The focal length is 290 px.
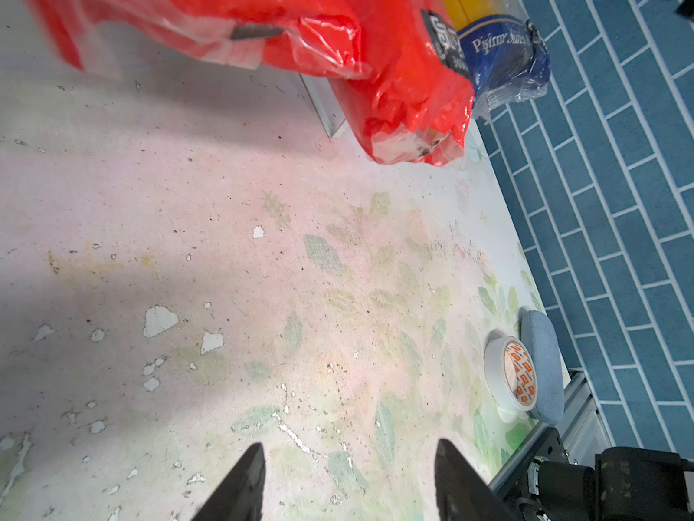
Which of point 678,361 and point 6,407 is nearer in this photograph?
point 6,407

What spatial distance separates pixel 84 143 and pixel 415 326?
31.9 centimetres

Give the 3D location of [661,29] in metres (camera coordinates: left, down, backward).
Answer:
(-0.482, -0.331, -0.466)

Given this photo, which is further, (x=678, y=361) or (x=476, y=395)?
(x=678, y=361)

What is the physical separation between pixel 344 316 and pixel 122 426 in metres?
0.174

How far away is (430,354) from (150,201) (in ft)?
0.987

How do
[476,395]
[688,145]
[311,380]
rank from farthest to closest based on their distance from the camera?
1. [688,145]
2. [476,395]
3. [311,380]

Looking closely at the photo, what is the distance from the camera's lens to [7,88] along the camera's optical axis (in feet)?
0.614

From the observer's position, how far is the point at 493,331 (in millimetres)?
424

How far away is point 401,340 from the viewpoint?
0.311 meters

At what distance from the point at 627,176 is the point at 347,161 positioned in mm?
507

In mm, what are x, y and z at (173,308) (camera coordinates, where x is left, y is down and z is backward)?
(118, 31, -198)

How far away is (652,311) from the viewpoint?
0.493m

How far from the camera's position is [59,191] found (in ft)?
0.604

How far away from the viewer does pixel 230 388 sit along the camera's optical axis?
202 millimetres

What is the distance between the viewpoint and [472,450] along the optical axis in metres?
0.323

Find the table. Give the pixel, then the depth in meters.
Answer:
(169,226), 0.213 meters

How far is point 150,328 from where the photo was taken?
187mm
